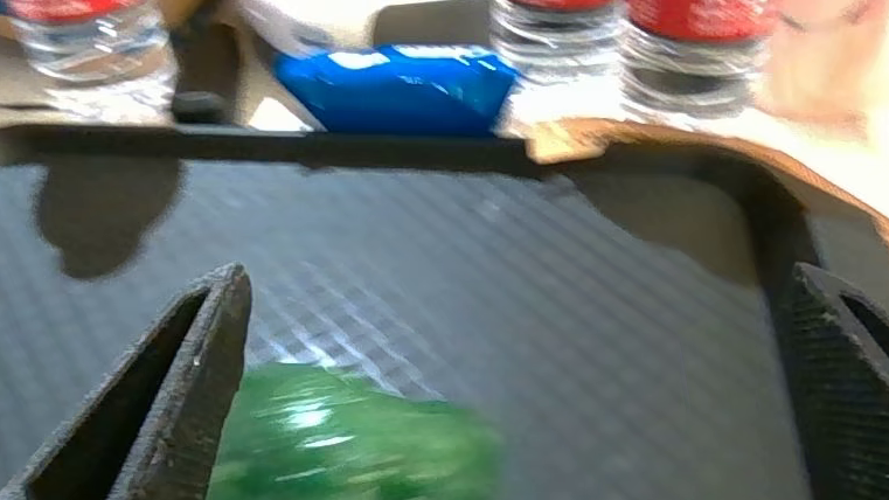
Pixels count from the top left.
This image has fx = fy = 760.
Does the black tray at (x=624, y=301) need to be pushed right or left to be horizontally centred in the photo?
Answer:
Left.
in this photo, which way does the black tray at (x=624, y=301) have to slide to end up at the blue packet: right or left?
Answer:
Left.
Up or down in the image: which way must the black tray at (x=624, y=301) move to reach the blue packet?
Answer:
Up.
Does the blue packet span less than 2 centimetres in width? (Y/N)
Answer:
N.
